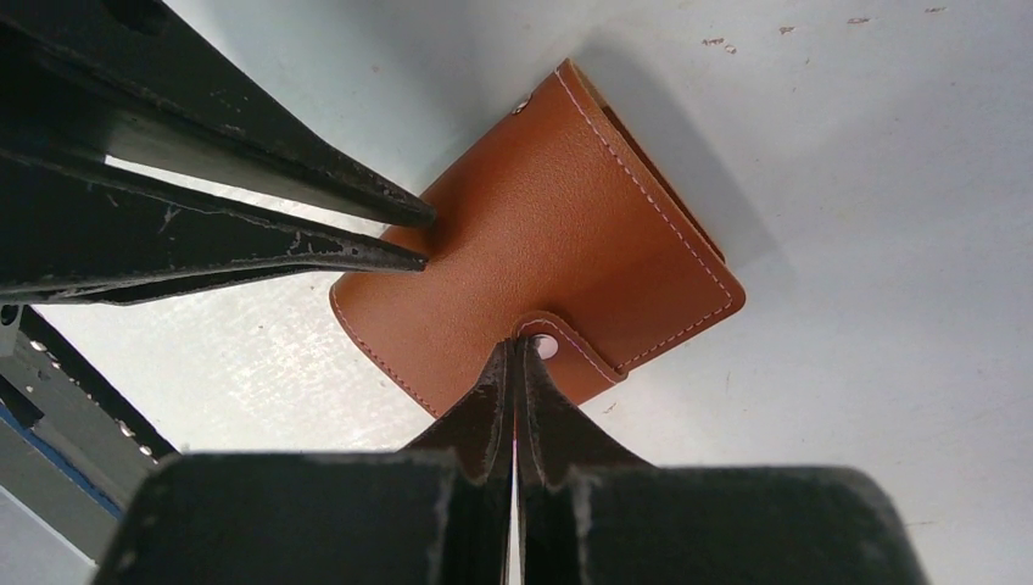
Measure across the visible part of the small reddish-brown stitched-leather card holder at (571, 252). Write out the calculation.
Actual span: about 7.6 cm
Opposite edges: (443, 175), (606, 388)
Apparent span = sqrt((606 - 443)^2 + (388 - 175)^2) = 268 px
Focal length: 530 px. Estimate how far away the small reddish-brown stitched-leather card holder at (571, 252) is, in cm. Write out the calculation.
Depth = focal length * actual span / apparent span = 530 * 7.6 / 268 = 15.0 cm
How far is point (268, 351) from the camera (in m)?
0.210
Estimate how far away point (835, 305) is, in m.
0.153
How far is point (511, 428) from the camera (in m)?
0.087
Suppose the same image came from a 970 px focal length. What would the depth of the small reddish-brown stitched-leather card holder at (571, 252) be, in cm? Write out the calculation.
Depth = focal length * actual span / apparent span = 970 * 7.6 / 268 = 27.5 cm
